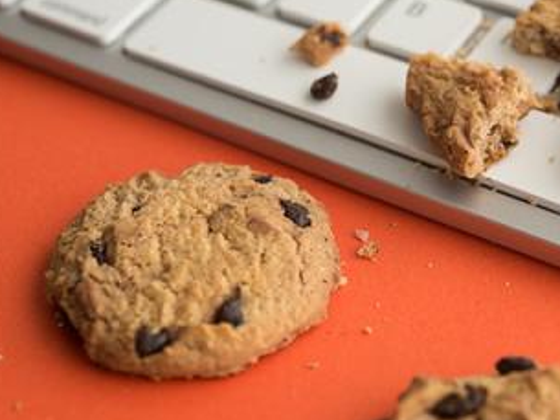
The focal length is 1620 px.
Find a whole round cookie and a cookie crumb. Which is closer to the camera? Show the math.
Whole round cookie: pixel (193, 270), depth ≈ 24.7 cm
Cookie crumb: pixel (322, 43), depth ≈ 28.1 cm
Depths: 24.7 < 28.1
Closer: whole round cookie
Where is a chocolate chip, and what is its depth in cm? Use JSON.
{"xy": [459, 404], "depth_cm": 22.6}
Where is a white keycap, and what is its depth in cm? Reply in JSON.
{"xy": [280, 72], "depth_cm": 28.0}
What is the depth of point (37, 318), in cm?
25.4
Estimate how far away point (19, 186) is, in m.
0.276
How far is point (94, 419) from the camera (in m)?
0.241
